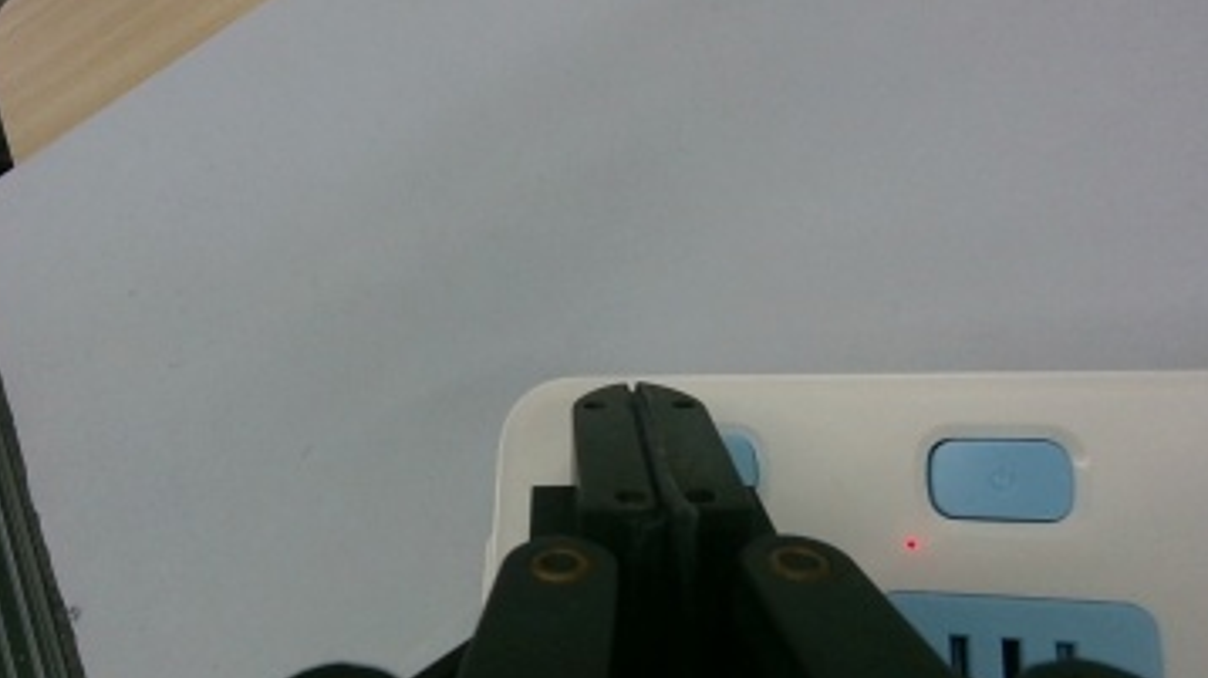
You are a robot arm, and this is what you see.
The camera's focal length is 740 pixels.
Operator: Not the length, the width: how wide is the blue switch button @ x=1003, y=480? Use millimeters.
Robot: 11
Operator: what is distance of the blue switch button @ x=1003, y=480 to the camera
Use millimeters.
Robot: 101
